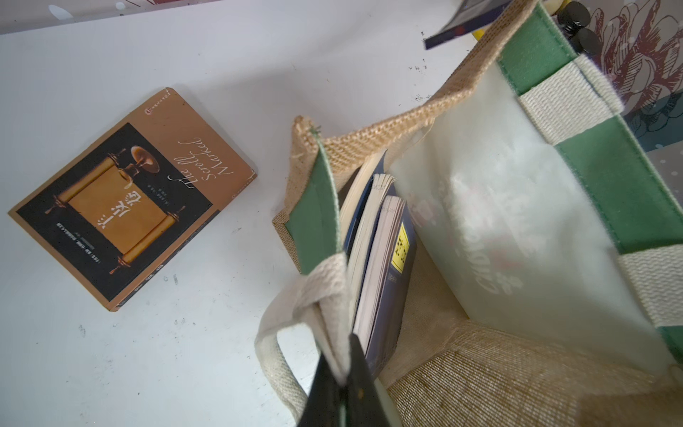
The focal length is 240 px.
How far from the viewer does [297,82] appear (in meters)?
0.365

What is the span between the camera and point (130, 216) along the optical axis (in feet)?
0.909

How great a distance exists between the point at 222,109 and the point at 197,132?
0.055 m

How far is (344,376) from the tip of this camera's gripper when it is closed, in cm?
2.4

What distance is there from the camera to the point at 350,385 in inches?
2.72

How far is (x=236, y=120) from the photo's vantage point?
33.9 centimetres

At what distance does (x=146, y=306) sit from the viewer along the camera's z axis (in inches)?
10.79

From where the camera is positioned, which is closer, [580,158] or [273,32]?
[580,158]

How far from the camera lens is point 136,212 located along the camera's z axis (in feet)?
0.916

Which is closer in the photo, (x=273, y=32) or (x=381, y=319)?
(x=381, y=319)

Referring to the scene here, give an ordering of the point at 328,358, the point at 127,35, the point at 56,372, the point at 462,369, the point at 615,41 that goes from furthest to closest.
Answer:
the point at 615,41
the point at 127,35
the point at 56,372
the point at 462,369
the point at 328,358

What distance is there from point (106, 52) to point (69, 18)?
99mm

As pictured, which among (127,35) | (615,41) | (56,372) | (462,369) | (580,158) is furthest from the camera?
(615,41)

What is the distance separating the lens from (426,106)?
4.04 inches

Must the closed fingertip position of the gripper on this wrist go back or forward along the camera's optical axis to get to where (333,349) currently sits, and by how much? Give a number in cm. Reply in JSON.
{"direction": "back", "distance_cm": 2.1}

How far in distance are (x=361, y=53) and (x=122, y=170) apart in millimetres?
370

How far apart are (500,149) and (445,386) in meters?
0.192

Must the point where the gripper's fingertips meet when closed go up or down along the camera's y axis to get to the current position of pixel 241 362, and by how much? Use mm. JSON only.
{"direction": "down", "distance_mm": 117}

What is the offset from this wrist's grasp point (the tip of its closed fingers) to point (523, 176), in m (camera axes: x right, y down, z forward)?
(0.133, -0.072, 0.078)

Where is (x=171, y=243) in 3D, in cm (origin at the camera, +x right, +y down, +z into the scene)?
(-19.8, 3.8, 28.1)

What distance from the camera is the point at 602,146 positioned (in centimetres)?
14.3

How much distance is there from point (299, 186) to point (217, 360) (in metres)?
0.277

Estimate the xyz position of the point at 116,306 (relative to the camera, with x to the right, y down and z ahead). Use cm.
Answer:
(-24.3, 10.0, 25.9)

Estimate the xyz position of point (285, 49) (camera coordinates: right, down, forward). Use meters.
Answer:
(-0.084, -0.231, 0.373)

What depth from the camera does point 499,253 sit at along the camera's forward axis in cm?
20.3

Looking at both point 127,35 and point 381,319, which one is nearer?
point 381,319

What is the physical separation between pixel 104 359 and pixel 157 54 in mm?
367
